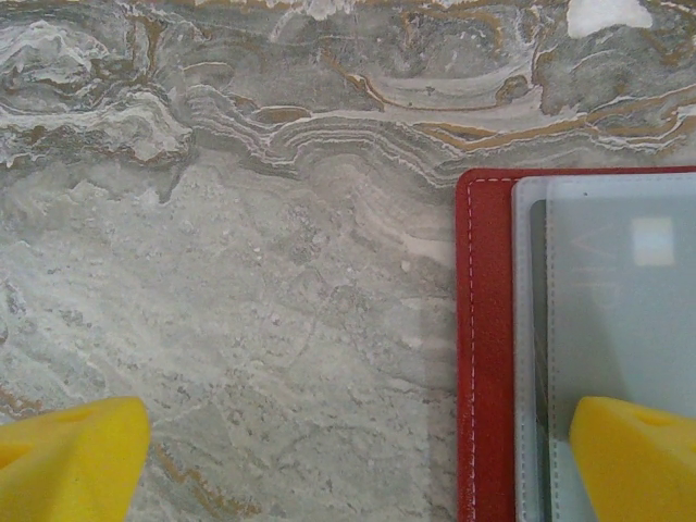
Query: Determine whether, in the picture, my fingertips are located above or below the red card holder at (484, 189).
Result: Below.
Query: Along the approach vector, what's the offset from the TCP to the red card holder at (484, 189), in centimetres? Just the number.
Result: 4.0
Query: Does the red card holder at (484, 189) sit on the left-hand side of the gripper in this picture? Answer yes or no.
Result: No.
